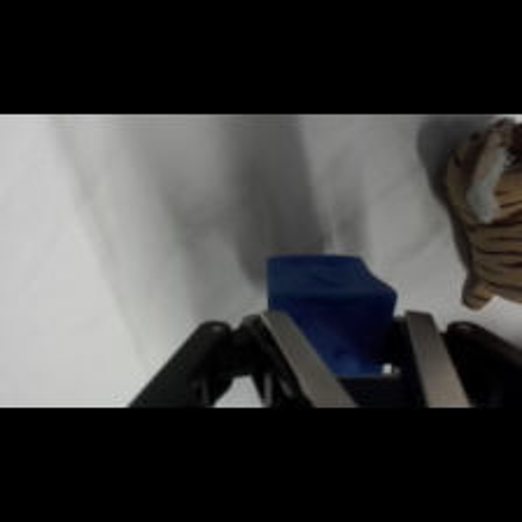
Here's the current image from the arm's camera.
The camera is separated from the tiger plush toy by 156mm.
